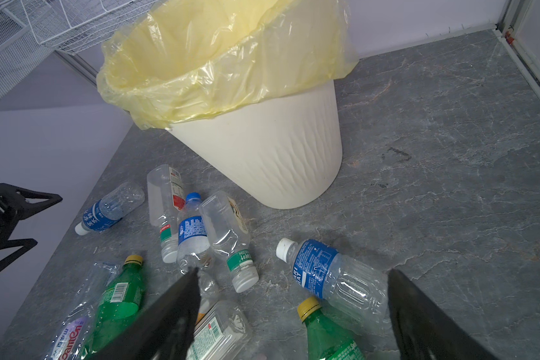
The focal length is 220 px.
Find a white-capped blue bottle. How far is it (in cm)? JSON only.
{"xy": [126, 197], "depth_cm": 53.1}
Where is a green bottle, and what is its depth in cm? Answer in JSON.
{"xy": [329, 339], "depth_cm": 25.9}
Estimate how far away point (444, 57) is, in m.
0.484
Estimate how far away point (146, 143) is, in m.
0.717
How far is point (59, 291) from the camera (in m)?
0.510
